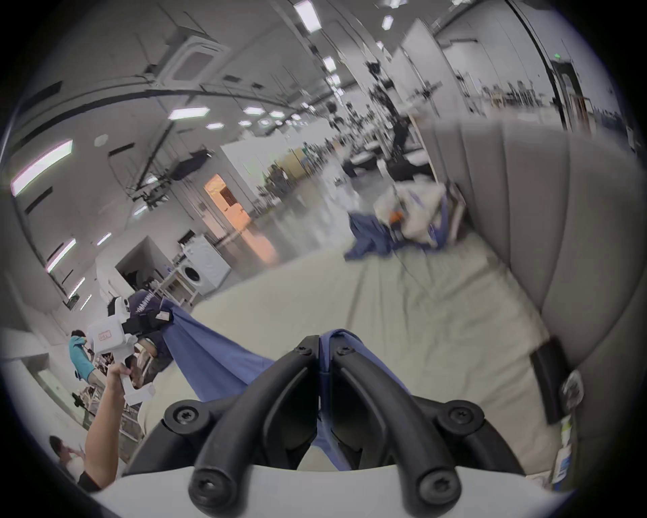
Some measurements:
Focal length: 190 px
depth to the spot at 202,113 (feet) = 10.6
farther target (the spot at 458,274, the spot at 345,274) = spot at 345,274
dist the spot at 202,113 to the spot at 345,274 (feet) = 17.9
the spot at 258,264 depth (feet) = 9.0
